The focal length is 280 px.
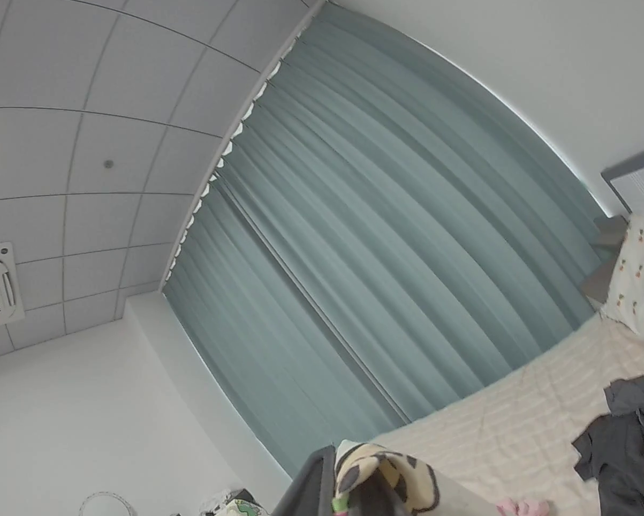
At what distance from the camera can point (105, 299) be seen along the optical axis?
99.37 inches

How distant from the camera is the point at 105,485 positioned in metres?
1.543

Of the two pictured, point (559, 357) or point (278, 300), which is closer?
point (559, 357)

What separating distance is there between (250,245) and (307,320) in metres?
0.768

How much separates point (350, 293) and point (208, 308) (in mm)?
1592

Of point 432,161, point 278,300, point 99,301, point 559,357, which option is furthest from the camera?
point 99,301

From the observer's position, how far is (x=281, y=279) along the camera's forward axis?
2074 millimetres

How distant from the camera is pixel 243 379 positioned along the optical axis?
2449 millimetres

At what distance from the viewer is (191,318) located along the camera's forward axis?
2.824 m

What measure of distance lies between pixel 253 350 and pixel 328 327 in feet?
2.802

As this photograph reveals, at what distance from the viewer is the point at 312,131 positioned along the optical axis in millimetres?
1843

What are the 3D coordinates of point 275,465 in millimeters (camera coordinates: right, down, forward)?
(-504, 2100, 2332)

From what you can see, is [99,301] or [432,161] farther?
[99,301]

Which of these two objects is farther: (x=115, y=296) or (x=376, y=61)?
(x=115, y=296)

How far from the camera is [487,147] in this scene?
130.3cm

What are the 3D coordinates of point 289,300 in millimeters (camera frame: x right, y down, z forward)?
(-245, 313, 2048)

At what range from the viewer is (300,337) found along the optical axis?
2023 mm

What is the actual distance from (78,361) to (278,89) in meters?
3.194

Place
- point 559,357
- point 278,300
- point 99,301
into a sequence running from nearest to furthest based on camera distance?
point 559,357
point 278,300
point 99,301

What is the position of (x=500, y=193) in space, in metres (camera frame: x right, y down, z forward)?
(0.915, -0.361, 1.285)

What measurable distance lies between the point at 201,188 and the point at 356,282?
173.8 cm

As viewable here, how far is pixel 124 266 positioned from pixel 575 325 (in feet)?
11.813

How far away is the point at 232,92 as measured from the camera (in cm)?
196.4
